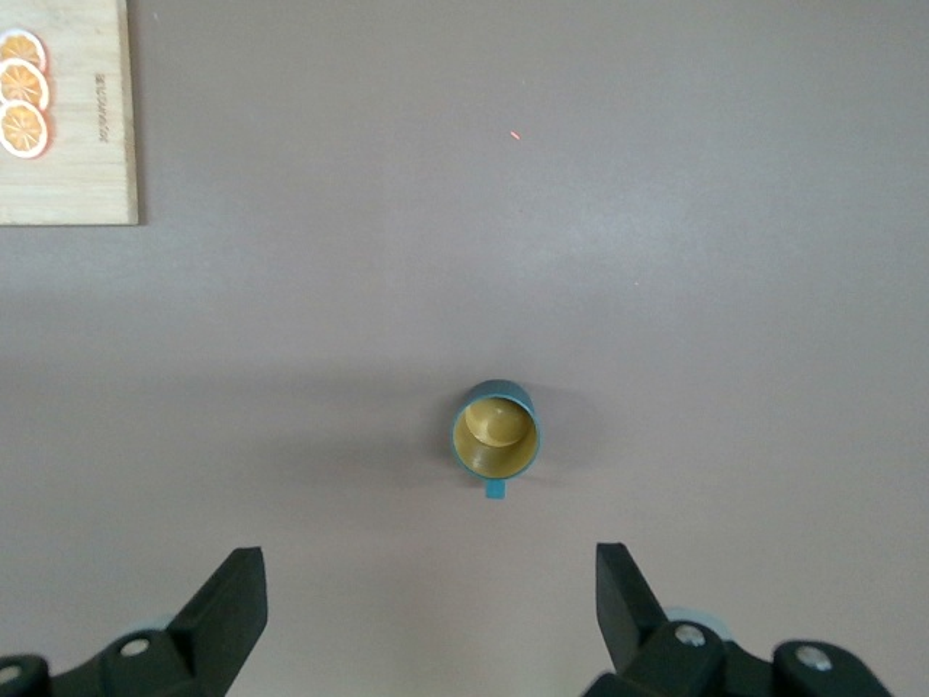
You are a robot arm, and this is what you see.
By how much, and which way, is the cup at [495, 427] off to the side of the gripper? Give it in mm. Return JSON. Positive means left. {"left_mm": -44}
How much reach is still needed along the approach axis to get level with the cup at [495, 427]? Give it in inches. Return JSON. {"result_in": 17}
